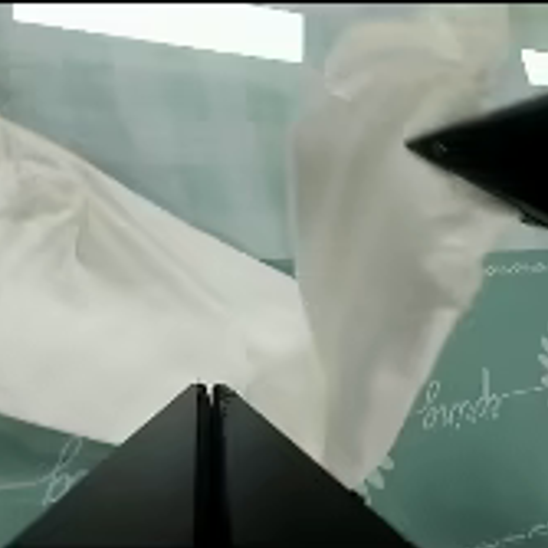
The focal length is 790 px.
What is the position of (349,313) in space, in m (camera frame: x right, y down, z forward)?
(0.059, 0.031, 0.620)

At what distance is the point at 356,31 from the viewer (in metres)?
0.717

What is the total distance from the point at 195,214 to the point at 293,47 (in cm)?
19.5

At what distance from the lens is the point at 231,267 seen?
57.5cm

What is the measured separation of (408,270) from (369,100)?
0.501 feet

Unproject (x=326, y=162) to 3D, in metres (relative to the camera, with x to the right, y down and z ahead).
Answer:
(0.043, -0.091, 0.650)

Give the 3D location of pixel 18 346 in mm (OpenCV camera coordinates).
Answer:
(-154, 43, 464)

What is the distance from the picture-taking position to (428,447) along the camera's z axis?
61.8 centimetres

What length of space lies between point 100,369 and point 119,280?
0.063 metres

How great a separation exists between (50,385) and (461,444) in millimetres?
338

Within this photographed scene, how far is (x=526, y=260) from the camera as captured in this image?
75.6cm

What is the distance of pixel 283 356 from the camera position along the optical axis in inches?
22.57

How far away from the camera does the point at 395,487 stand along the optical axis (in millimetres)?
589

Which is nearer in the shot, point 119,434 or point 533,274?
point 119,434

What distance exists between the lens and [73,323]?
490mm

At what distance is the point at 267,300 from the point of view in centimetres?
58.4

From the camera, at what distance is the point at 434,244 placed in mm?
684

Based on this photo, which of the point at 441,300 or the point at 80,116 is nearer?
the point at 80,116

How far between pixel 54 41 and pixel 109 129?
0.233 ft

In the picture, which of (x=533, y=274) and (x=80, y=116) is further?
(x=533, y=274)

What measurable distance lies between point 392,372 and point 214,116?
0.241 metres
